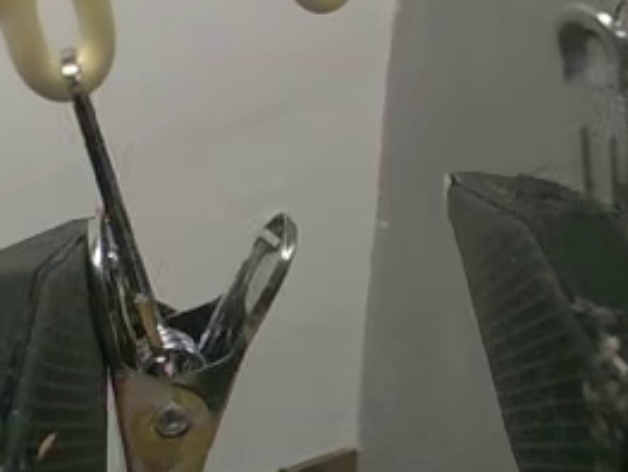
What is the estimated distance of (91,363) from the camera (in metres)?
0.091

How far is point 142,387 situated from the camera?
103mm

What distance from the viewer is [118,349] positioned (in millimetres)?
101

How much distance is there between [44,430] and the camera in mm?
73

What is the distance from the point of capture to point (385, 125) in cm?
94.3

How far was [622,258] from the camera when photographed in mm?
81

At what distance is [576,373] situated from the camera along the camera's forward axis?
75 mm

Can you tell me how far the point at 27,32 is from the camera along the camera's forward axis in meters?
0.114

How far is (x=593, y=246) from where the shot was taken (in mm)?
82
